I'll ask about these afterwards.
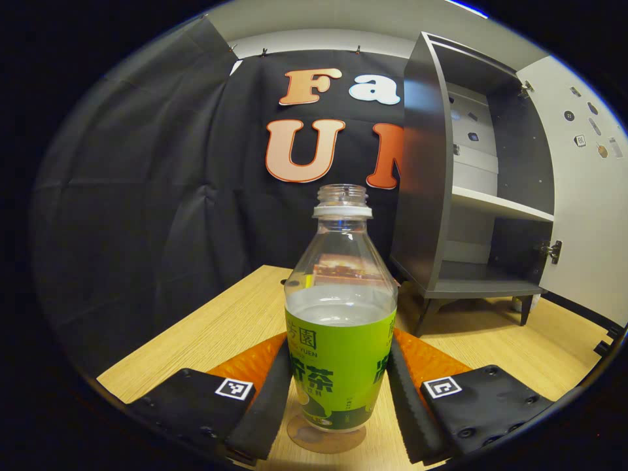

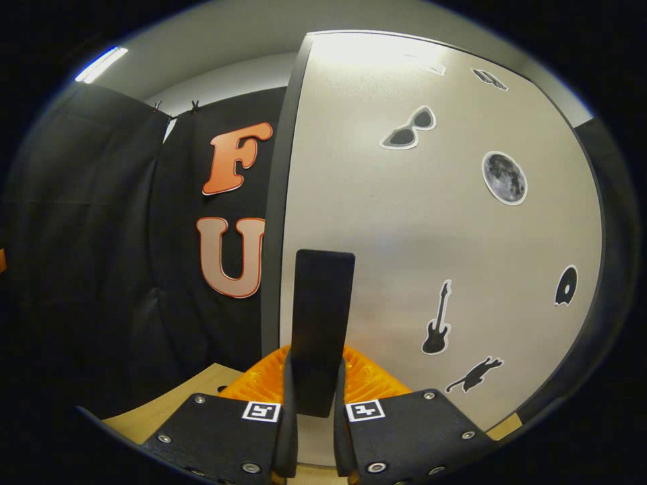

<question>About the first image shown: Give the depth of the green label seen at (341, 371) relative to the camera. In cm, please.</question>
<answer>8.5</answer>
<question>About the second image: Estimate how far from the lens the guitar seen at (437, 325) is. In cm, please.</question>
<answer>13.4</answer>
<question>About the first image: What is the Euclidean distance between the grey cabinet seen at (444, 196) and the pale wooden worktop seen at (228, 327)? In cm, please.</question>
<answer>52.0</answer>
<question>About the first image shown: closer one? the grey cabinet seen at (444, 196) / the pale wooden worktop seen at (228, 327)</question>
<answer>grey cabinet</answer>
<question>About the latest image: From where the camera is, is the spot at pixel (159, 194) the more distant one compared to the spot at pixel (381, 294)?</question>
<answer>Yes.</answer>
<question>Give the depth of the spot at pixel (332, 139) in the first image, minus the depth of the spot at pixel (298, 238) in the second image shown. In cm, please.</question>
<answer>55.5</answer>
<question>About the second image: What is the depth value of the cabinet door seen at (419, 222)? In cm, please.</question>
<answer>14.2</answer>
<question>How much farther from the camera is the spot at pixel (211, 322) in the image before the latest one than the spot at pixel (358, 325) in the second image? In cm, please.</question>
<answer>25.2</answer>
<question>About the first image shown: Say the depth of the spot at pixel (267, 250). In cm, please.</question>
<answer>88.0</answer>
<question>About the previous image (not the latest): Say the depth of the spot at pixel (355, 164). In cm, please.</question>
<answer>73.0</answer>
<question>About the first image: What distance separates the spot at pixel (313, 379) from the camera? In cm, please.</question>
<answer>9.1</answer>
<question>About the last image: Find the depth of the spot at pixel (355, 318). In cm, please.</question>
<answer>14.8</answer>
